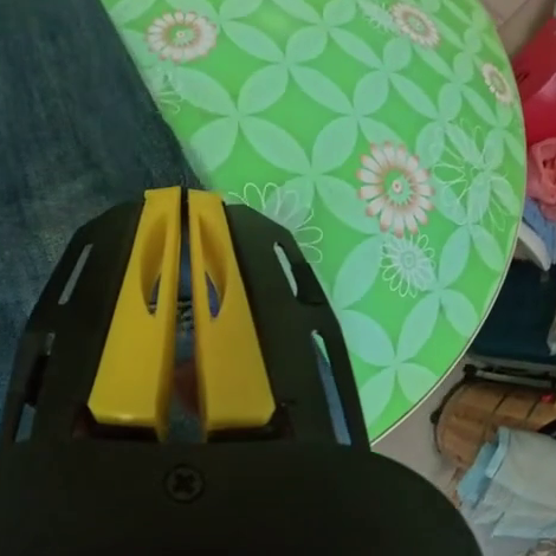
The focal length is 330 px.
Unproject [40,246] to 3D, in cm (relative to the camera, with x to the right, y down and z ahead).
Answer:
(-16.8, -1.9, 19.5)

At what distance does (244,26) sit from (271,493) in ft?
1.13

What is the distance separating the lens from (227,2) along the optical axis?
0.838 ft

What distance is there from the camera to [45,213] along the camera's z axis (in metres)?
0.19

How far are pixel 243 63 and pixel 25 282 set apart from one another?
261mm

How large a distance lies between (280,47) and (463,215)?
246 mm

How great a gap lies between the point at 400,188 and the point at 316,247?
4.16 inches

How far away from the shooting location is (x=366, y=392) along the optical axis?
28.1cm

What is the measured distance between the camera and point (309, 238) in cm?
26.7

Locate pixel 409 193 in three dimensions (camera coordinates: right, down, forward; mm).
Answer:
(127, -75, 300)

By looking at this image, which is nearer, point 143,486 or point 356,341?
point 143,486

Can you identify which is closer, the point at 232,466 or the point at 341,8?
the point at 232,466

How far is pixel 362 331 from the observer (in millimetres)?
280

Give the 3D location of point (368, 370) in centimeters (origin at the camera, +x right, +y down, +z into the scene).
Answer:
(7.9, 7.9, 28.2)

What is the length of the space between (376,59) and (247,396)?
361 millimetres

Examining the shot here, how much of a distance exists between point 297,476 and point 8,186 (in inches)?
10.20

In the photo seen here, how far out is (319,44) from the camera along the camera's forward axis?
282 mm

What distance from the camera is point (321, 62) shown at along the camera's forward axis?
0.920 feet

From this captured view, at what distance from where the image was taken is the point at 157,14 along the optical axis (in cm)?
23.3

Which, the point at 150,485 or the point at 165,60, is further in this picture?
the point at 165,60

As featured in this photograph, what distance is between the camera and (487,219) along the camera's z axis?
33.5 cm
